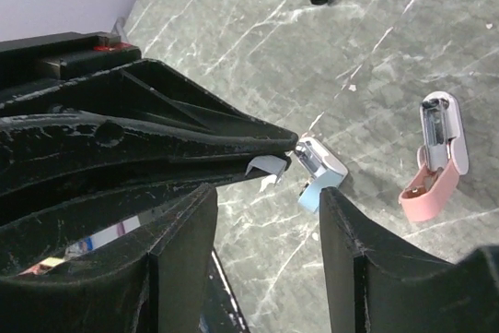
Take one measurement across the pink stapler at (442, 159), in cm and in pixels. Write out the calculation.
Real size ≈ 3.7 cm
Edges: (417, 154), (467, 165)
Apparent size = sqrt((467 - 417)^2 + (165 - 154)^2) = 51 px
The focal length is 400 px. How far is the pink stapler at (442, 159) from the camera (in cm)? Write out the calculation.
Distance = focal length * real size / apparent size = 400 * 3.7 / 51 = 29.0 cm
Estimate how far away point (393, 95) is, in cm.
33.8
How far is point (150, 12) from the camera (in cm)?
69.3
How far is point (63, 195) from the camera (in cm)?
13.2
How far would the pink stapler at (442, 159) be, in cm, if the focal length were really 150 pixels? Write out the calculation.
Distance = focal length * real size / apparent size = 150 * 3.7 / 51 = 10.9 cm
